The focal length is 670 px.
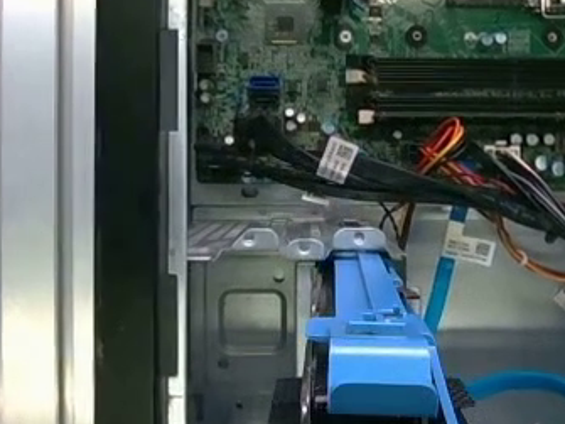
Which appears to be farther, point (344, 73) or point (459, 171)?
point (344, 73)

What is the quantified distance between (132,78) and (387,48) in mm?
189

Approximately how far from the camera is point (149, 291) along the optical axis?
20.8 centimetres

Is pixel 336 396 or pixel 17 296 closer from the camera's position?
pixel 336 396

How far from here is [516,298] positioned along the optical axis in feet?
1.240

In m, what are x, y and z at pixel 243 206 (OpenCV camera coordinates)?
(-0.021, -0.003, 0.376)

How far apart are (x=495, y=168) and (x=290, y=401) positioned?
202mm

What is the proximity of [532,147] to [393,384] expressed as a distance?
271mm

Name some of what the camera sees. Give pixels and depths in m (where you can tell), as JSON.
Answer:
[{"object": "loose blue cable", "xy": [528, 382]}, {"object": "blue carrier", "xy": [376, 387], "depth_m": 0.115}]

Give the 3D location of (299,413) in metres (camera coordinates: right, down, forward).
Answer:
(0.004, 0.040, 0.137)

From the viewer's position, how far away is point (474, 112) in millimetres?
345

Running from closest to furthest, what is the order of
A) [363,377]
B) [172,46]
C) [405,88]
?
[363,377]
[172,46]
[405,88]

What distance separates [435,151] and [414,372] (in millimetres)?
192

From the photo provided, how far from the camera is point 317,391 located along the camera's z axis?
0.124 m

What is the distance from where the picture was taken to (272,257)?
0.378m

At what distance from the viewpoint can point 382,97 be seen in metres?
0.344

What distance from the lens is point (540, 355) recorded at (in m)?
0.381

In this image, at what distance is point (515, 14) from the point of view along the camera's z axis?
1.153 feet
